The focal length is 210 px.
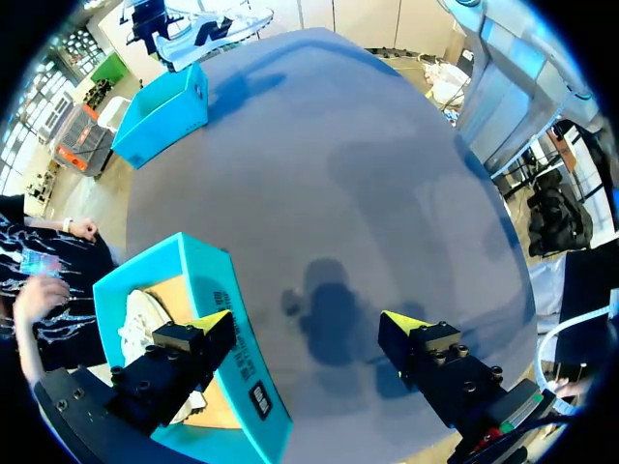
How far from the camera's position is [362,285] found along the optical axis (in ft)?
1.076

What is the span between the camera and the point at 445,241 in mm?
330

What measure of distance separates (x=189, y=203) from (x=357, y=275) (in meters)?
0.390

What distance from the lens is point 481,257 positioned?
31.1 centimetres

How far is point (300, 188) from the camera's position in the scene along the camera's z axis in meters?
0.387

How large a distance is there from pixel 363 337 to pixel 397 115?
0.512m

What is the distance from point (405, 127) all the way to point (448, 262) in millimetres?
331

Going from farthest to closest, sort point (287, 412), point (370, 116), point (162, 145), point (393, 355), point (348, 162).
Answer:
point (162, 145)
point (370, 116)
point (348, 162)
point (287, 412)
point (393, 355)

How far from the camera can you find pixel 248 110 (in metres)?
0.474

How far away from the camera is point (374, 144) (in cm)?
40.0

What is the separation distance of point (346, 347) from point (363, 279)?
120mm

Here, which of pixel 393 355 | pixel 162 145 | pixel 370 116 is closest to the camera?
pixel 393 355

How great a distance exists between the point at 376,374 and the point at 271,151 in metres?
0.493

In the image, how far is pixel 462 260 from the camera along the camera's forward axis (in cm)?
31.6

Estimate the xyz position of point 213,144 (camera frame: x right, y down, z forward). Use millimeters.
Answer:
(-245, -239, 452)

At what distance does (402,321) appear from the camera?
0.092 meters

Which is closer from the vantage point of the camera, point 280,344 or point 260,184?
point 280,344

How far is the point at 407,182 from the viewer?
36.9 centimetres

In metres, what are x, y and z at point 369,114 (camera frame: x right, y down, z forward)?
(0.155, -0.304, 0.428)

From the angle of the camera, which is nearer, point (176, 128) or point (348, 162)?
point (348, 162)

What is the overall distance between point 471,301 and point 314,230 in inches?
13.61

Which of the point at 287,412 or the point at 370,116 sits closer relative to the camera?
the point at 287,412

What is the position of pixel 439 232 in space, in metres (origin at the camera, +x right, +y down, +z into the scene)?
(0.254, -0.008, 0.336)
